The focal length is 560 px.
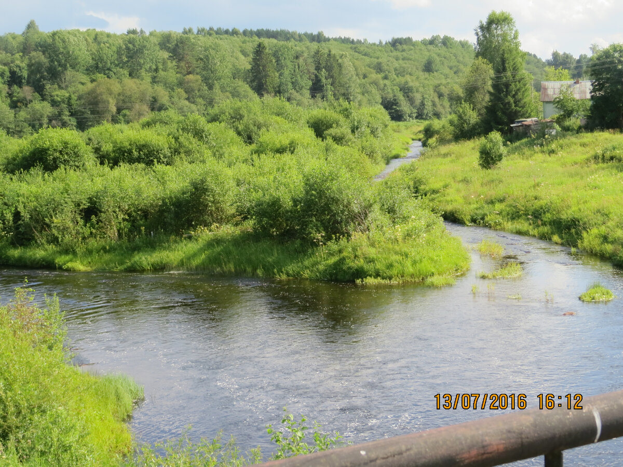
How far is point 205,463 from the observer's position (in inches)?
320

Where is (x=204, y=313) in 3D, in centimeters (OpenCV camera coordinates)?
(-353, 262, 1847)

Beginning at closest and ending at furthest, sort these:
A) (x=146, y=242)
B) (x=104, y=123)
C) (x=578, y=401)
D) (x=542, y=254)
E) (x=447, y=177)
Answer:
(x=578, y=401)
(x=542, y=254)
(x=146, y=242)
(x=447, y=177)
(x=104, y=123)

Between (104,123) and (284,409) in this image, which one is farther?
(104,123)

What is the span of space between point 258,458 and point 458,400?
4.35 metres

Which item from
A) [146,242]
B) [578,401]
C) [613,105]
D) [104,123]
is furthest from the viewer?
[104,123]

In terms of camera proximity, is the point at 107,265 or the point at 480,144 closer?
the point at 107,265

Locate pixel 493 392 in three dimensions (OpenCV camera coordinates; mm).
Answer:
(3556, 3110, 10961)

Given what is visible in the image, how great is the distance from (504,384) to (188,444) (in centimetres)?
627

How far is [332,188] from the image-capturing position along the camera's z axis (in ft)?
77.0

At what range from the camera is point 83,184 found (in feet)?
104

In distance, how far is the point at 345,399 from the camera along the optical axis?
442 inches

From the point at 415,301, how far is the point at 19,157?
37.0m

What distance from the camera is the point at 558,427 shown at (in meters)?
2.04

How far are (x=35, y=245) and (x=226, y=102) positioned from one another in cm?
4115

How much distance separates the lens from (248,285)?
2248 cm

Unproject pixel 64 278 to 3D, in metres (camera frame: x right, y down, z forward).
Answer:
(-11.14, 2.05, 25.25)

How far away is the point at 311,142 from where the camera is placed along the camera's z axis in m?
50.1

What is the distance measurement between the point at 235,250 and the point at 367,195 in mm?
6570

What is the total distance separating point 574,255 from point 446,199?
13.1 metres

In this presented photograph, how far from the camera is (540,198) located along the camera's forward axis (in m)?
30.0

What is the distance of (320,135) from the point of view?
62.8 m

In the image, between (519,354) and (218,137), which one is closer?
(519,354)
